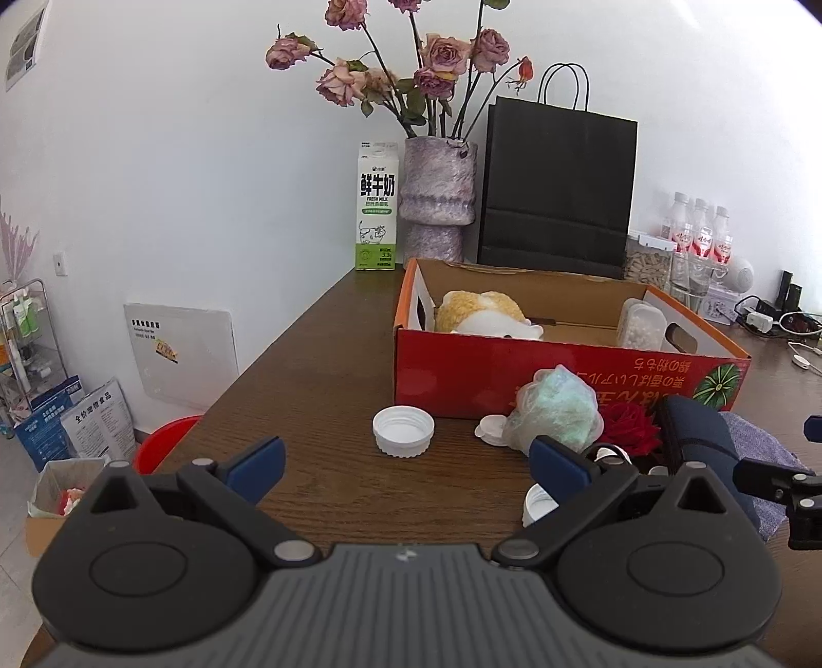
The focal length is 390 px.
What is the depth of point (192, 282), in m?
0.86
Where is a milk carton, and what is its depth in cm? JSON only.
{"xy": [378, 206], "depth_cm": 63.6}
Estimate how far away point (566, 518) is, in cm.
6.8
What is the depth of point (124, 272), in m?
0.89
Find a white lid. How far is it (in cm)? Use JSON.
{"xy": [404, 429], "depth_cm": 25.0}
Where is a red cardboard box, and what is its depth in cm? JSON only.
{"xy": [480, 372], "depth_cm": 26.5}
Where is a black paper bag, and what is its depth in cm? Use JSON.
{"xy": [558, 190], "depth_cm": 56.9}
